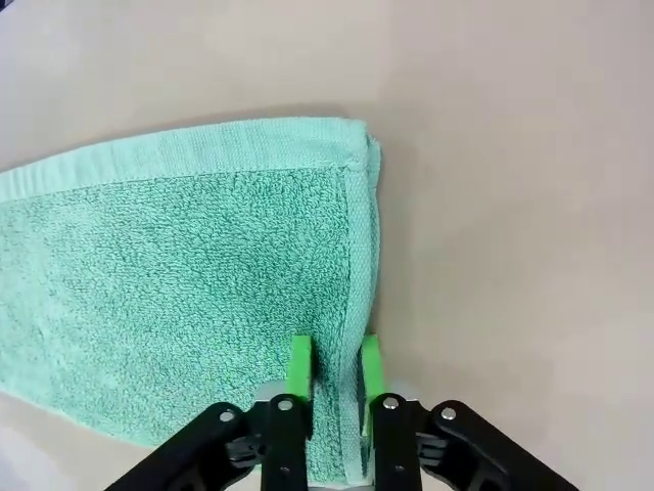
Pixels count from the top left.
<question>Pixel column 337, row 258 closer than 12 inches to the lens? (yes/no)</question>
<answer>yes</answer>
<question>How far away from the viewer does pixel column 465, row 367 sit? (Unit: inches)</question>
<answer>5.9 inches</answer>
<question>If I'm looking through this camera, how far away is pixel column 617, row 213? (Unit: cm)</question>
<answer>12.1 centimetres</answer>
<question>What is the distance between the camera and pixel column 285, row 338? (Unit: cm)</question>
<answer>14.6 centimetres</answer>
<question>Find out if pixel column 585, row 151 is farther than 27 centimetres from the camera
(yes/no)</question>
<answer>no</answer>
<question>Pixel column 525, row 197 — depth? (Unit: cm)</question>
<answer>12.7 centimetres</answer>
